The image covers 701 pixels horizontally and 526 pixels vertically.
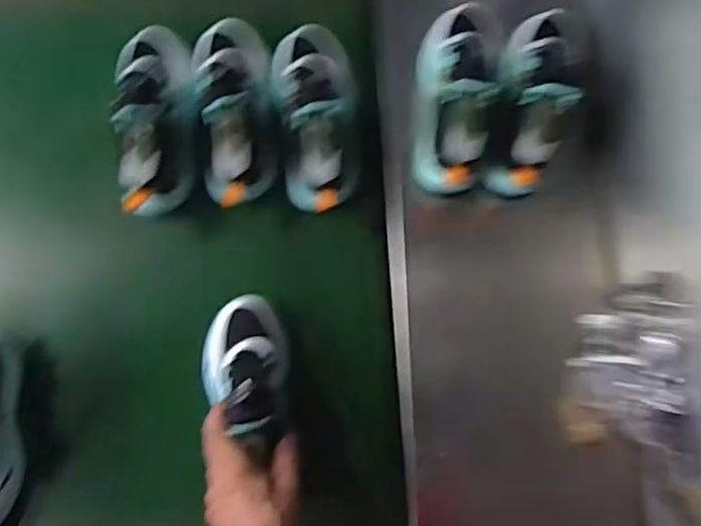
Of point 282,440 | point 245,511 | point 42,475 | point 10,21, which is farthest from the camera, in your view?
point 10,21

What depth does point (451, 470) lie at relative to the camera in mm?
679

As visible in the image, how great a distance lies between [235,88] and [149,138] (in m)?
0.122

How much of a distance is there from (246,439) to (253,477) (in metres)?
0.040

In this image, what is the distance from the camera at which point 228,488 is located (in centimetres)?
57.6

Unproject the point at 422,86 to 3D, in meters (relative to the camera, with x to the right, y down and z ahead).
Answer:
(0.081, -0.200, 0.727)

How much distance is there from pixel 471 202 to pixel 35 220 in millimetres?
621

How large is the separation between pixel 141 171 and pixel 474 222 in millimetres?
367

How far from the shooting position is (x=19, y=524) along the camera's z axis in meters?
0.681

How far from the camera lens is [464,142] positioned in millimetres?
646

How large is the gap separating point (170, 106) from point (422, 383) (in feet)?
1.407

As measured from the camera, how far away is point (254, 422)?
60.9 cm

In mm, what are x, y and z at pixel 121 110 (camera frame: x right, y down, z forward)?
(-238, -159, 659)

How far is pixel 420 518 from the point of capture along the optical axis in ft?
2.186

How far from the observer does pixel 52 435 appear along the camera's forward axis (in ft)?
2.271

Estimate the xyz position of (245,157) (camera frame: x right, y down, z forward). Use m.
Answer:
(-0.112, -0.113, 0.679)

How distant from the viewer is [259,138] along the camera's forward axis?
745 millimetres

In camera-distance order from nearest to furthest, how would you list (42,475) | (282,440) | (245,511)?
1. (245,511)
2. (282,440)
3. (42,475)

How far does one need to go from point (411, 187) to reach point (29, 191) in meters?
0.564

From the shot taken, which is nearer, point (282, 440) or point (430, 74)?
point (282, 440)

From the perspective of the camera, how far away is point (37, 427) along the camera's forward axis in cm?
70.3

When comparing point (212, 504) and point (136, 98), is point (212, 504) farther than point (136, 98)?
No

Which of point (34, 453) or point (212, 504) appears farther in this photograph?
point (34, 453)
